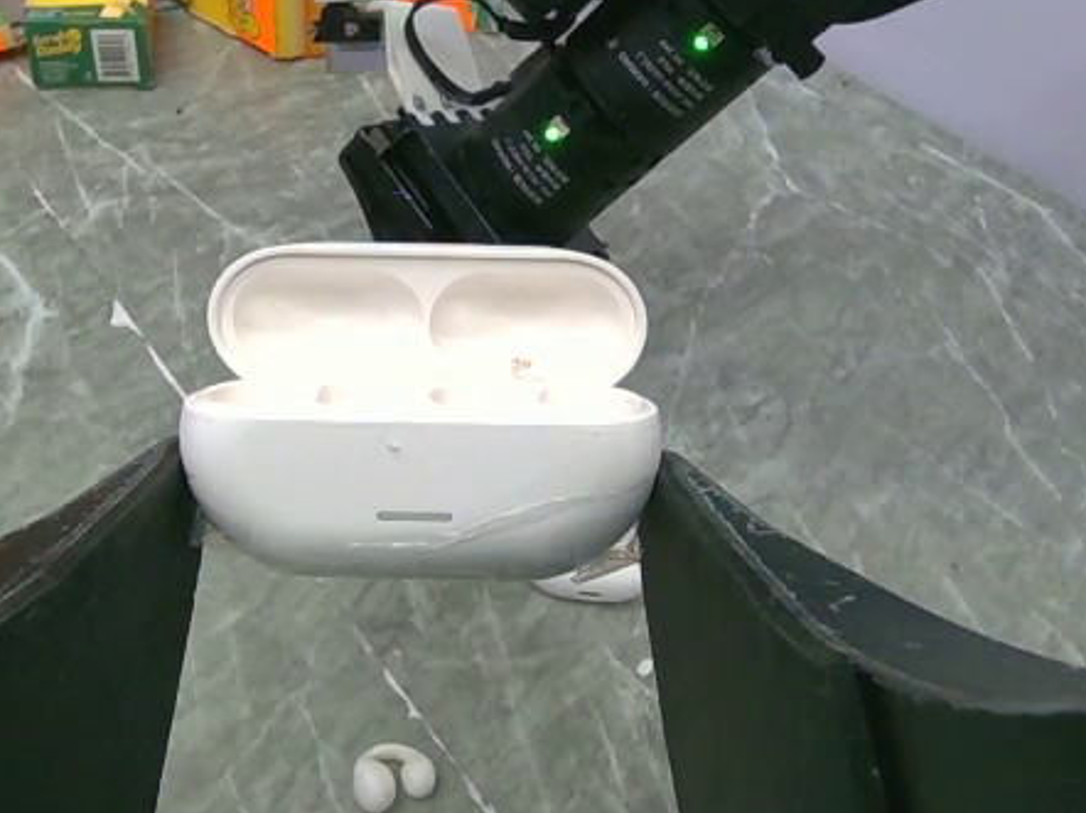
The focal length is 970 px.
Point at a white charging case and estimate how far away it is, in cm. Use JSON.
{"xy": [426, 418], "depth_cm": 12.6}
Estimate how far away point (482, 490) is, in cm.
12.7
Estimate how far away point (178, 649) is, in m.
0.130
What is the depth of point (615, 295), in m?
0.146
